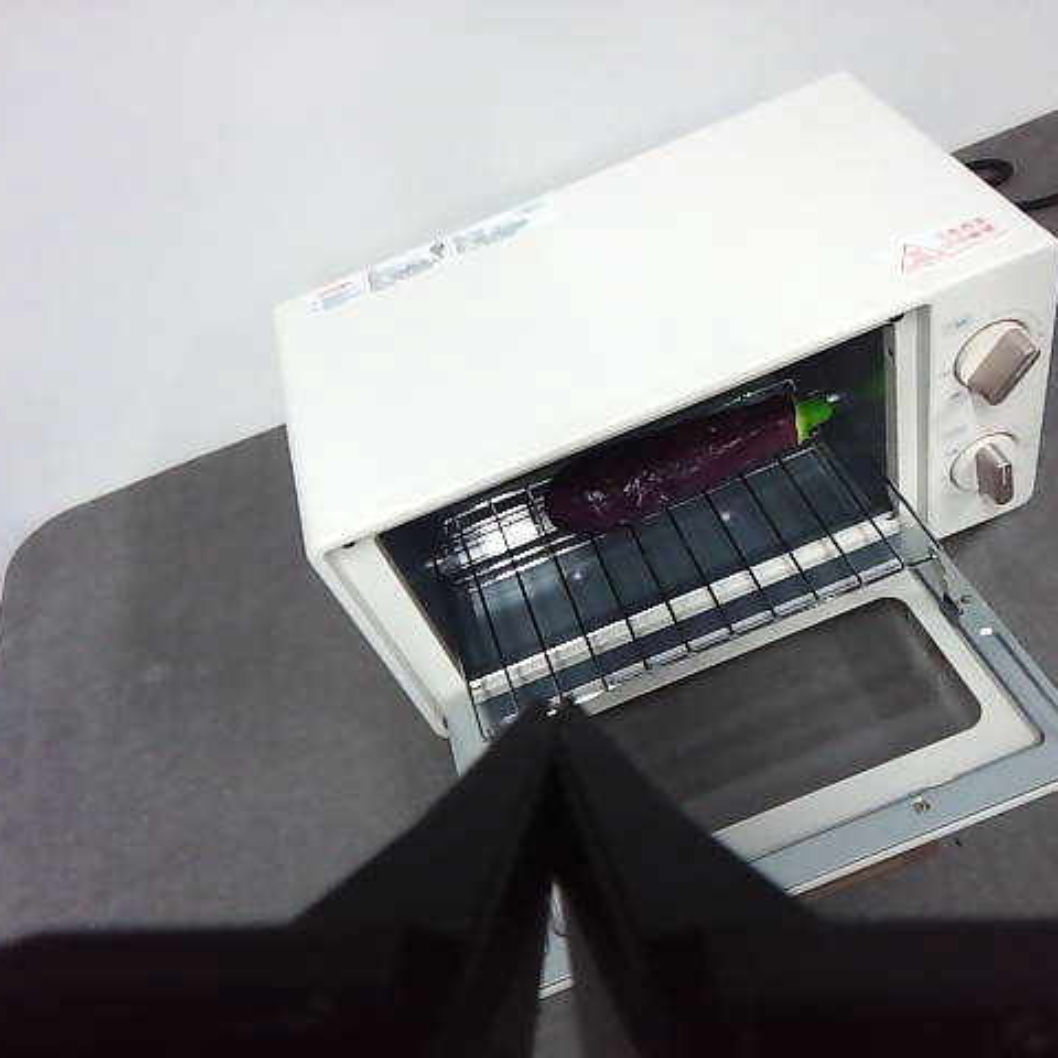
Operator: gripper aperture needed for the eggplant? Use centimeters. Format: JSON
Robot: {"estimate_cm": 3.9}
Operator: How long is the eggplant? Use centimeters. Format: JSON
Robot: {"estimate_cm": 17.0}
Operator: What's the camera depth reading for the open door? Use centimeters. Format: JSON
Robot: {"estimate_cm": 54.3}
